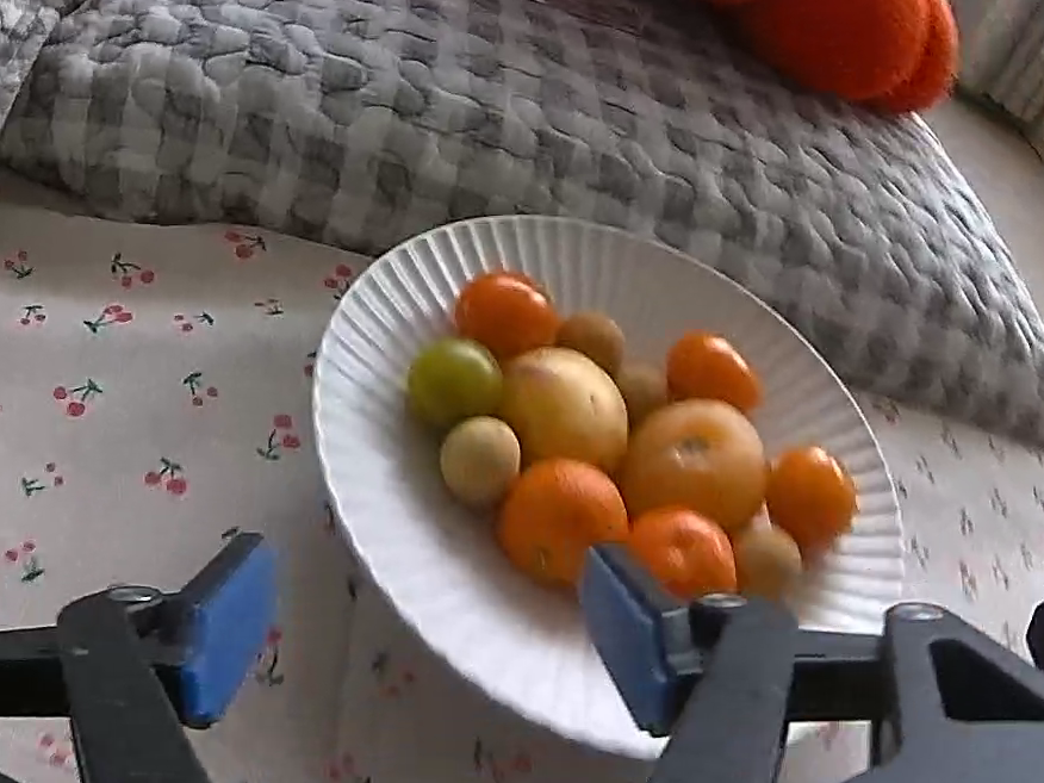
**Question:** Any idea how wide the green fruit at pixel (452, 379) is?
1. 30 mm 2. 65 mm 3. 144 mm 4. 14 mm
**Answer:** 1

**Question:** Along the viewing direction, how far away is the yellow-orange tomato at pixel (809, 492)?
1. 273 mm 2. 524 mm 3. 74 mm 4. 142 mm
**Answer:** 1

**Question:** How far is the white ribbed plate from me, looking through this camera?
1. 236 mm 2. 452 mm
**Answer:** 1

